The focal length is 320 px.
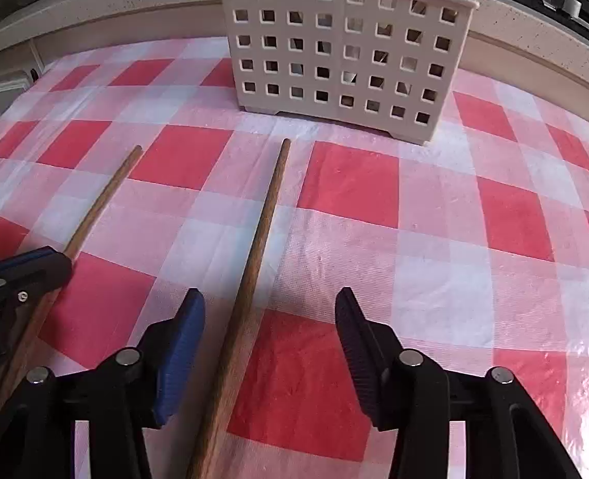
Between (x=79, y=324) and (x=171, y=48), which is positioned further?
(x=171, y=48)

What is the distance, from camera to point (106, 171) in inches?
7.45

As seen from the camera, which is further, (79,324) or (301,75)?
(301,75)

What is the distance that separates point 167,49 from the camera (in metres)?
0.299

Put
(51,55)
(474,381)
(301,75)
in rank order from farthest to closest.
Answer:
(51,55) > (301,75) > (474,381)

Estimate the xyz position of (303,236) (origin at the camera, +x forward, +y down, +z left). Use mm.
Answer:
(161, -1, -5)

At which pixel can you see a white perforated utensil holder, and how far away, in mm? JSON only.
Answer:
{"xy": [335, 32], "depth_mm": 152}

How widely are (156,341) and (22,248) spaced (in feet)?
0.511

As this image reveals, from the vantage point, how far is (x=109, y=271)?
0.148 metres

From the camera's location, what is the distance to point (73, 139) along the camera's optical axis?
0.211 meters

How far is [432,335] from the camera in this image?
133mm

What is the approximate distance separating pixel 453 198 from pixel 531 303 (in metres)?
0.080

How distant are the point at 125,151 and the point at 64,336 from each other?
0.136 metres

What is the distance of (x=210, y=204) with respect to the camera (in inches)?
6.81

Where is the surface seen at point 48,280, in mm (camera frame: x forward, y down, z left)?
(124, 23, 123)

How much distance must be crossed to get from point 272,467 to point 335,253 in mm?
103

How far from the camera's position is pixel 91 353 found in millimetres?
123

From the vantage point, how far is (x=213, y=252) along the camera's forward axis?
0.512 feet
